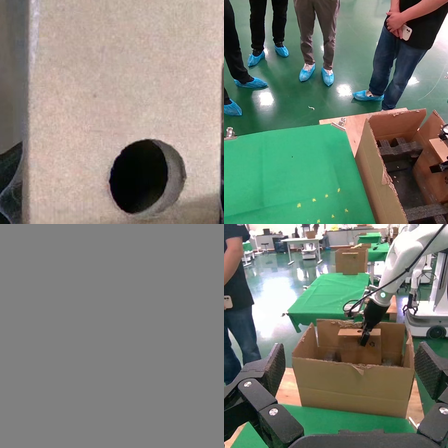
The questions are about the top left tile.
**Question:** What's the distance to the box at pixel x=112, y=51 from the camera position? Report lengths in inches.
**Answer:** Close to 4 inches.

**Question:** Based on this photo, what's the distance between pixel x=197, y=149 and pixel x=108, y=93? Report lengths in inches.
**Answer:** Just about 1 inch.

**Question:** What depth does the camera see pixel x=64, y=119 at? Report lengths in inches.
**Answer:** Looks like 4 inches.

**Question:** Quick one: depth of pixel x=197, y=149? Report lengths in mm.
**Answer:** I'd say 120 millimeters.

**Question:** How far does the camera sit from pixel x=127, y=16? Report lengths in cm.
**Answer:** Somewhere near 11 centimeters.

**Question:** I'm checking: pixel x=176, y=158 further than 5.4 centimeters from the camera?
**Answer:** yes

